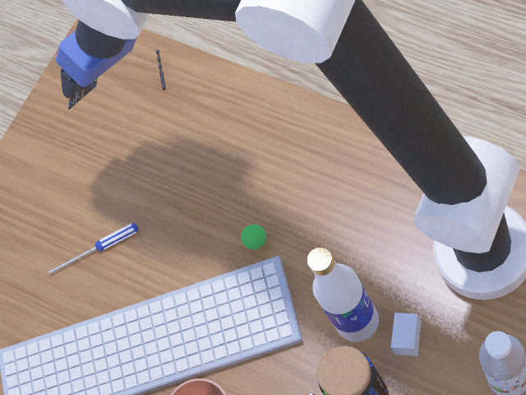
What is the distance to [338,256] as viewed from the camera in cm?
183.2

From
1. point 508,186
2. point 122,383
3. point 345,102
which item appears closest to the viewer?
point 508,186

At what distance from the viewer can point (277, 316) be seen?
5.907 ft

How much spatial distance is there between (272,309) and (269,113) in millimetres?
314

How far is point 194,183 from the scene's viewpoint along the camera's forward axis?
1.941 m

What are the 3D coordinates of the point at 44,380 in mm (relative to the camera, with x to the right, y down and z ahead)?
(-309, 259, 1857)

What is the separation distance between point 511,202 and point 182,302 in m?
0.477

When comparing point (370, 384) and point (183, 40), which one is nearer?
point (370, 384)

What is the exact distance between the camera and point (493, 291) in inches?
67.73

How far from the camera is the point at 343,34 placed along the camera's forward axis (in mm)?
1283

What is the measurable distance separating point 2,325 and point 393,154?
2.410 ft

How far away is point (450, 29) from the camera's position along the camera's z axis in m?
2.636

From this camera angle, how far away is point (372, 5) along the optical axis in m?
2.707

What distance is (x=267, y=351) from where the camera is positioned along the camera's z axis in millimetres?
1793

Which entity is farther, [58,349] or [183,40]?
[183,40]

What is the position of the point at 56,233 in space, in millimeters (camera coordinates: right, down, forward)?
(-310, 54, 1968)

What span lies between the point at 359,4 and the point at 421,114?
0.174 metres
